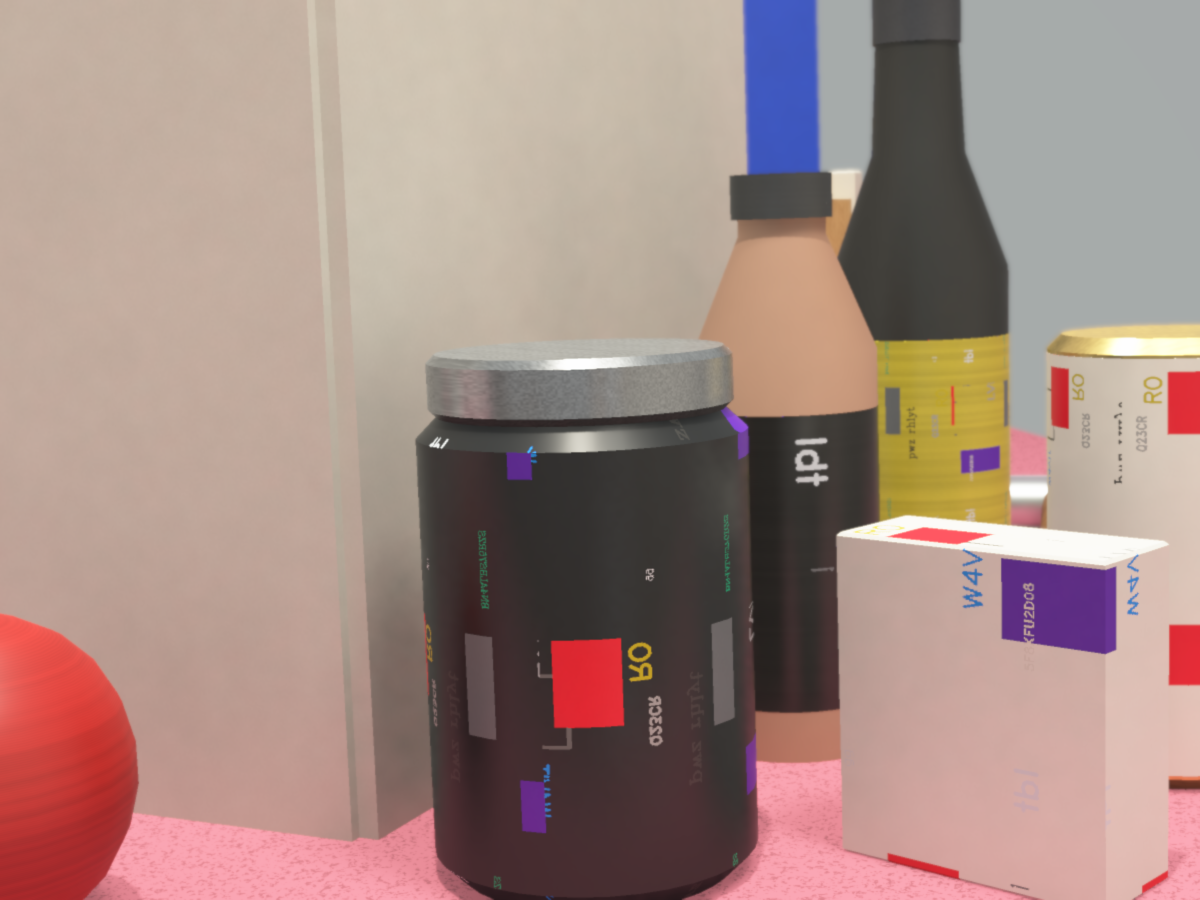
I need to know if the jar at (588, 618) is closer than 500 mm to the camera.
Yes

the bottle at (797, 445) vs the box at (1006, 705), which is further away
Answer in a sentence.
The bottle is further.

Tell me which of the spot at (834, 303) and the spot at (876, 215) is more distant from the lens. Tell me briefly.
Probably the spot at (876, 215).

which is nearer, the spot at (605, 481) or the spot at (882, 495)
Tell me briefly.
Going with the spot at (605, 481).

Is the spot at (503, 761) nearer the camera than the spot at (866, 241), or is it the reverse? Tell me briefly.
The spot at (503, 761), I think.

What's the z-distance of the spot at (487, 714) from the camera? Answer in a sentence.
I'd say 414 mm.

